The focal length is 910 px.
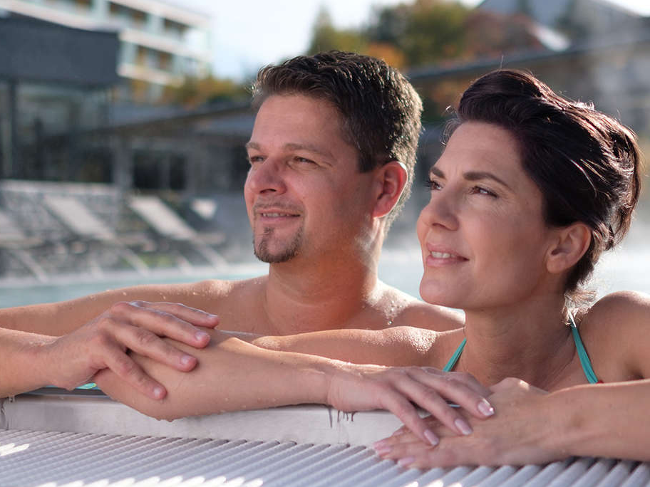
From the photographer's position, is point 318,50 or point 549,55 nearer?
point 318,50

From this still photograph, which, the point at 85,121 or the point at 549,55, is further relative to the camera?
the point at 85,121

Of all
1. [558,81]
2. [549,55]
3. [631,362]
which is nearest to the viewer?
[631,362]

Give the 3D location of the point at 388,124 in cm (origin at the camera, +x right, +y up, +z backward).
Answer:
(19, 36, -273)

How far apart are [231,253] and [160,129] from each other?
6.12 metres

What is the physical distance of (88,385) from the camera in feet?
15.0

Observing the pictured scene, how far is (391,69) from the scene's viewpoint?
2.81 m

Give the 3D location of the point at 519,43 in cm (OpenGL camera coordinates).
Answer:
(519, 535, -2382)

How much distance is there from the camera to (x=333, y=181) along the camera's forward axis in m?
2.62

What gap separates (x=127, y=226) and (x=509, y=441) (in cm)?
1091

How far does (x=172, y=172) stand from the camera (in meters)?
19.6

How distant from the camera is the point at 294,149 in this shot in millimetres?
2616

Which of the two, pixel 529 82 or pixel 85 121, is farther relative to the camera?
pixel 85 121

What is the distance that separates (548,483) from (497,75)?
0.96 metres

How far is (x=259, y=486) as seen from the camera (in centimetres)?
126

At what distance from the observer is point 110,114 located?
17299 mm

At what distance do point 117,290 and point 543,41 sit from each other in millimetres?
21637

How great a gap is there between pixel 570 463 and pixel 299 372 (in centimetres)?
52

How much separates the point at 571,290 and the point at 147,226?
10.1 metres

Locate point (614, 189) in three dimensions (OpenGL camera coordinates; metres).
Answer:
(0.62, 0.12, -1.91)

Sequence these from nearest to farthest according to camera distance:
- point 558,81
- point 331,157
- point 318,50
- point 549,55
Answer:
point 331,157, point 318,50, point 549,55, point 558,81

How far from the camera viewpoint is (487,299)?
1.78m

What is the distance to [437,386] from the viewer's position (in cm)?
147
